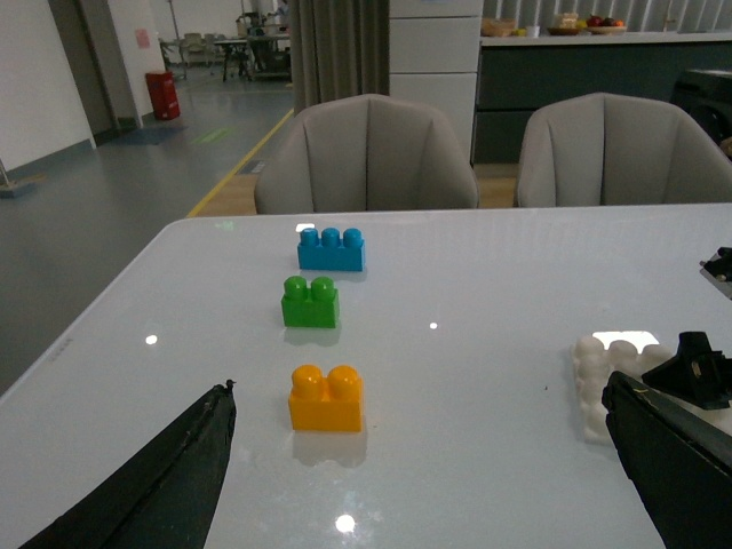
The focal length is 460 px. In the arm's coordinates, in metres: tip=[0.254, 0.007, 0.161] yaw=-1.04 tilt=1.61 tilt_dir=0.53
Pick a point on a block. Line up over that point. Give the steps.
Block: pixel (324, 403)
Spot straight below the gripper: below the picture
Error right in the picture ~ -0.041 m
Error up in the picture ~ 0.226 m
Picture right, in the arm's axes = (cos(yaw), sin(yaw)) = (cos(-1.04), sin(-1.04)) = (0.506, -0.862)
Picture up, in the arm's axes = (-sin(yaw), cos(yaw)) = (0.862, 0.506)
Move = error right * picture right + error up * picture up = -0.041 * (0.506, -0.862) + 0.226 * (0.862, 0.506) = (0.174, 0.150) m
Goal = tip + move = (0.254, 0.007) + (0.174, 0.150) = (0.428, 0.157) m
Distance to move = sqrt(0.174**2 + 0.150**2) = 0.230 m
Lined up before moving (within 0.02 m)? 0.230 >= 0.02, so no
